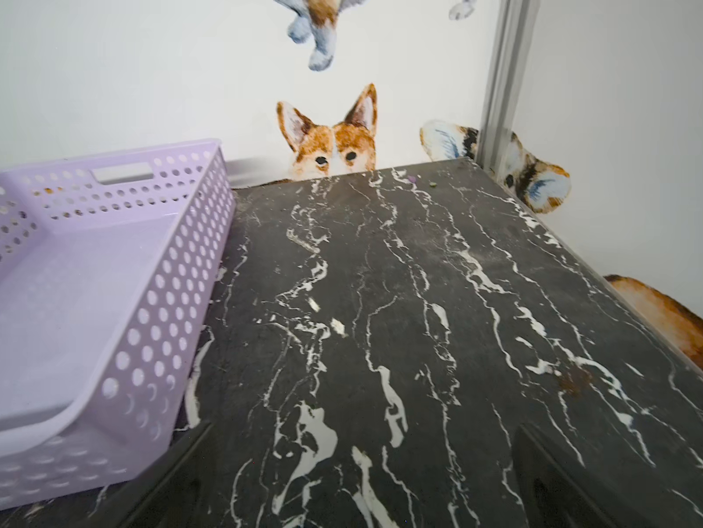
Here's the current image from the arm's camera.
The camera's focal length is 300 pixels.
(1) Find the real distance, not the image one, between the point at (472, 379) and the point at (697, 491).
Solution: approximately 117 mm
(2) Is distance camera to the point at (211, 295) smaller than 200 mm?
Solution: no
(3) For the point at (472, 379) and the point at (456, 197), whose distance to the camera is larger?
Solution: the point at (456, 197)
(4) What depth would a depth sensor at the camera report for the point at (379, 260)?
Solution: approximately 303 mm
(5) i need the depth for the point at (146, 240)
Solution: approximately 377 mm
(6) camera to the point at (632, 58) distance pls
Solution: approximately 263 mm
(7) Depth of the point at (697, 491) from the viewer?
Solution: approximately 142 mm
